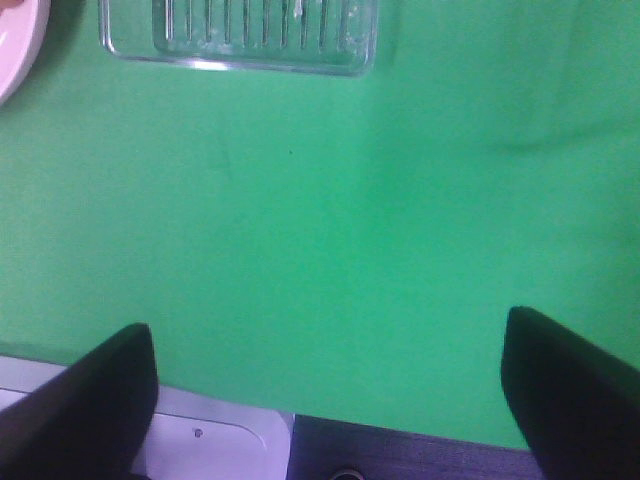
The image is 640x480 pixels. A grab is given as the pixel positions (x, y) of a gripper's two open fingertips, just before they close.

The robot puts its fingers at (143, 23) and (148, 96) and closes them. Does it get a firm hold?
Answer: No

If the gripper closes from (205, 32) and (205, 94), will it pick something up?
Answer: Yes

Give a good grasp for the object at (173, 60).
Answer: [[244, 91], [245, 43]]

